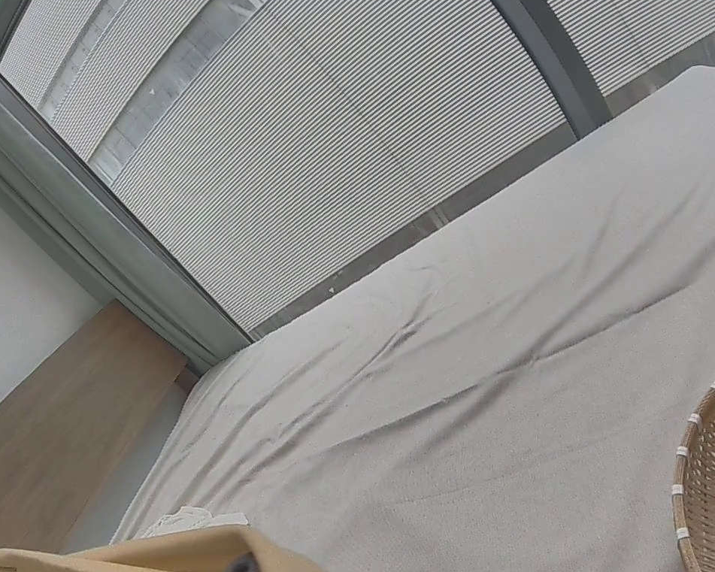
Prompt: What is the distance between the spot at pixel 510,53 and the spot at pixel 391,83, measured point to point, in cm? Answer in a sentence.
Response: The vector from the spot at pixel 510,53 to the spot at pixel 391,83 has a length of 36.0 cm.

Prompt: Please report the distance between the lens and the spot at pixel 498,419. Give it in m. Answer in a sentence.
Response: From the lens, the spot at pixel 498,419 is about 0.461 m away.

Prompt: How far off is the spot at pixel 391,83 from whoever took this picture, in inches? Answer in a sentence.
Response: The depth of the spot at pixel 391,83 is 44.2 in.

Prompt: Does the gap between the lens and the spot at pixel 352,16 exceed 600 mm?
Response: Yes.

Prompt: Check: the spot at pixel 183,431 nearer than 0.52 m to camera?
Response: No.

